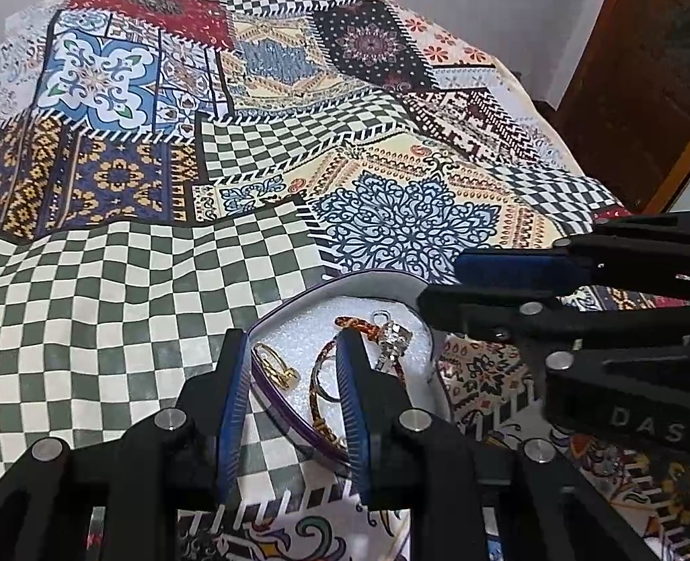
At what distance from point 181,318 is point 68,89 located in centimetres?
26.0

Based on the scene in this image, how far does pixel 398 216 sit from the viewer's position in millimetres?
281

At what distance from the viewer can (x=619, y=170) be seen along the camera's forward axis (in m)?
1.617

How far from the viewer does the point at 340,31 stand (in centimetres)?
58.3

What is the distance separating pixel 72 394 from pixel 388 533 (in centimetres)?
16.1

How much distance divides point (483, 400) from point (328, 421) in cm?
8.2

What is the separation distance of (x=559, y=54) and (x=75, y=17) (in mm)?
2225

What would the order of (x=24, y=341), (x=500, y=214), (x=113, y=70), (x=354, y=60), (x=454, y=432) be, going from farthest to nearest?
(x=354, y=60) → (x=113, y=70) → (x=500, y=214) → (x=24, y=341) → (x=454, y=432)

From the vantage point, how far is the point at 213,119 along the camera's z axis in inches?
15.01

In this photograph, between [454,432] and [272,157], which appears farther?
[272,157]

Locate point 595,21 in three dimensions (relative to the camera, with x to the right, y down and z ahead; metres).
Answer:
(1.322, -1.230, 1.496)

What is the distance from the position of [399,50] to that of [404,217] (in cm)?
43.0

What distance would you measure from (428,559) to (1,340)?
8.63 inches

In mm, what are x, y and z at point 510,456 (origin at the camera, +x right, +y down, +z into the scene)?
(35, 37, 76)

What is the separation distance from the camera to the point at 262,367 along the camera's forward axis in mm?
179

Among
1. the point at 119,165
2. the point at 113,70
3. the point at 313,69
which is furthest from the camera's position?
the point at 313,69

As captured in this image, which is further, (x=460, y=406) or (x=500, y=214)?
(x=500, y=214)

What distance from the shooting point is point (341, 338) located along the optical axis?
118 mm

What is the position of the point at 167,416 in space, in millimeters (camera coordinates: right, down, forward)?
(-36, 29, 78)

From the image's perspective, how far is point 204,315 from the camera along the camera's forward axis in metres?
0.212

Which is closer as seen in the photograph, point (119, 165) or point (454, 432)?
point (454, 432)

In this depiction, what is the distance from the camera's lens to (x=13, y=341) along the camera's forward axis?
0.162 meters

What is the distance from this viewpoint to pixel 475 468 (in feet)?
0.229
